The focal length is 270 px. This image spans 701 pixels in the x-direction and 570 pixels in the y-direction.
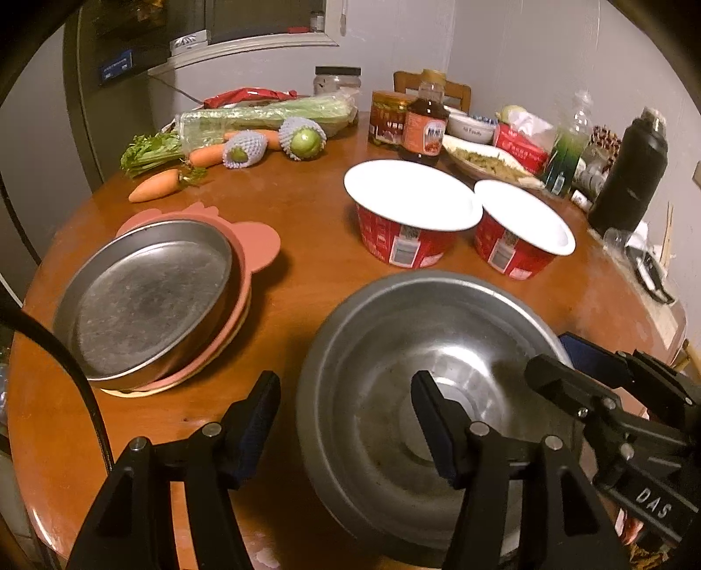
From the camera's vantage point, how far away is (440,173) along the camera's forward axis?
21.4 cm

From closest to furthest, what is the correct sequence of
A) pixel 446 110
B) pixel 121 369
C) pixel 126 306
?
pixel 121 369, pixel 126 306, pixel 446 110

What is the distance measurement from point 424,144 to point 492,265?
0.217 metres

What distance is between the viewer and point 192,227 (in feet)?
0.552

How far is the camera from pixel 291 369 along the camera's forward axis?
0.150 m

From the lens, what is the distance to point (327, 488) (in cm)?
7.8

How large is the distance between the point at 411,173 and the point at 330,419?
210 mm

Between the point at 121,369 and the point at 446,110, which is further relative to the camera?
the point at 446,110

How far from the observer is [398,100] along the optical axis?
31.8 cm

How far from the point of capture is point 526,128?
1.186 ft

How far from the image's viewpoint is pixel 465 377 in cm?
14.9

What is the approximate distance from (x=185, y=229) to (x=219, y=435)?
6.40 inches

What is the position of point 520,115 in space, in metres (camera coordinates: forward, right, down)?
(0.348, 0.340, -0.376)

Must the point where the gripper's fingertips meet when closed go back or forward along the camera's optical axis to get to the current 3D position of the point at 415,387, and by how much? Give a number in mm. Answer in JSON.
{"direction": "back", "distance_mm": 24}

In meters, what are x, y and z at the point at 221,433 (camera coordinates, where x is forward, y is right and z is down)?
(0.071, -0.040, 0.040)

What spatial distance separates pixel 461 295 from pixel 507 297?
0.094 feet

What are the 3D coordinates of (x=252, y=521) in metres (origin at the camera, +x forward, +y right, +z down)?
(0.095, -0.048, 0.107)

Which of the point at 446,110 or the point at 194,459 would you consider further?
the point at 446,110

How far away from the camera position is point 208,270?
160mm

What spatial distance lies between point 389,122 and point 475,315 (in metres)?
0.354

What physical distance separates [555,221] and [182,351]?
1.046 ft

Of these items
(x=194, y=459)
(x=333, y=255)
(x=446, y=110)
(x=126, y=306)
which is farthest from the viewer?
(x=446, y=110)

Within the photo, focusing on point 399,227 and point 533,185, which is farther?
point 533,185

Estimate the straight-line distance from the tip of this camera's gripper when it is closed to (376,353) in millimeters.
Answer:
21

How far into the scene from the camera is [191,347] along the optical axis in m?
0.110

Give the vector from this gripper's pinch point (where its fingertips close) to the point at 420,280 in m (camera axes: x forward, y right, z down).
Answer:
(0.009, 0.039, -0.048)

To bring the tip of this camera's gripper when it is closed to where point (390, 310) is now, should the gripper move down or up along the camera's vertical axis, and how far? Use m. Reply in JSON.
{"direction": "up", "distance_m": 0.033}
